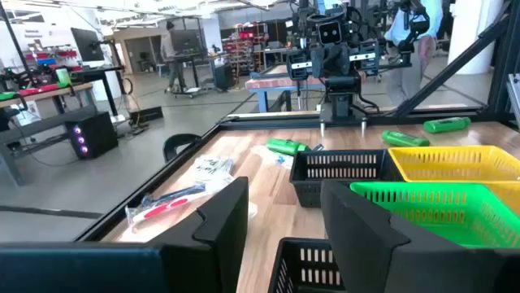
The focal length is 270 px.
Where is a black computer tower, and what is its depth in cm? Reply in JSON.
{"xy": [93, 134], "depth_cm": 295.1}
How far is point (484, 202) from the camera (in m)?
0.29
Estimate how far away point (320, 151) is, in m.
0.45
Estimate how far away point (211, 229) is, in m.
0.07
